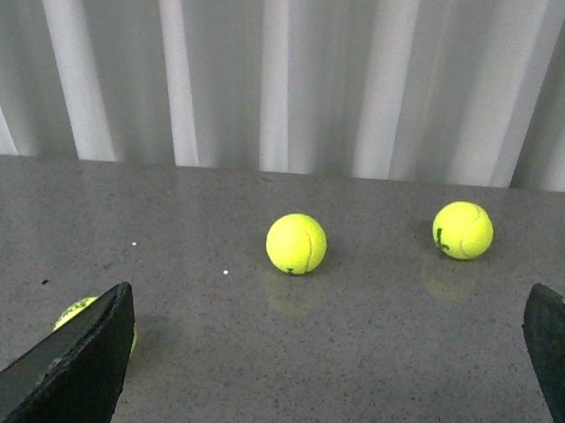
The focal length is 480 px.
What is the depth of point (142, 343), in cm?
44.7
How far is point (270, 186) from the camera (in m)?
0.71
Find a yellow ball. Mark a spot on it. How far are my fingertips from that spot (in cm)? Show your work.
Where the fingertips would meet: at (323, 304), depth: about 10.2 cm
Yellow ball: at (296, 241), depth: about 51.5 cm
Ahead = object depth - fingertip depth = 51.5 - 10.2 = 41.3 cm
Right of the fingertips: about 0.8 cm
Down from the fingertips: about 1.9 cm
Distance = sqrt(ahead^2 + right^2 + down^2) = sqrt(41.3^2 + 0.8^2 + 1.9^2) = 41.4 cm
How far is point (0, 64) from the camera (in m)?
0.71
